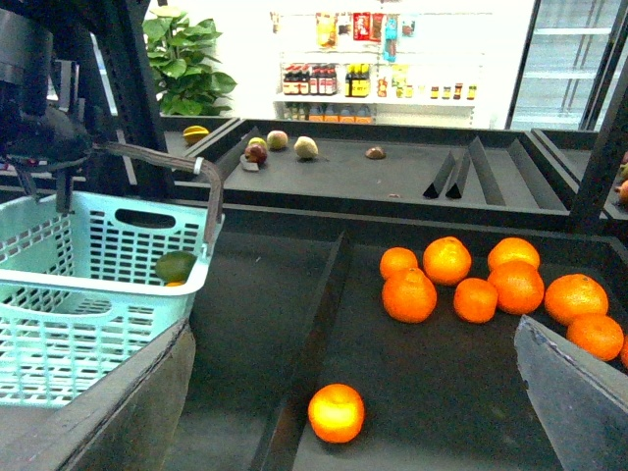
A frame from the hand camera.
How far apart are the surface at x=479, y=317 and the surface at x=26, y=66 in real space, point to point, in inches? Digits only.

28.0

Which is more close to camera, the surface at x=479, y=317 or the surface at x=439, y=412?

surface at x=439, y=412

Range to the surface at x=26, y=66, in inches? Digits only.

13.9

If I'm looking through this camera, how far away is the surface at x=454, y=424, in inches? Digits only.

21.3

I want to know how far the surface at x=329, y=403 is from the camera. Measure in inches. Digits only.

20.2

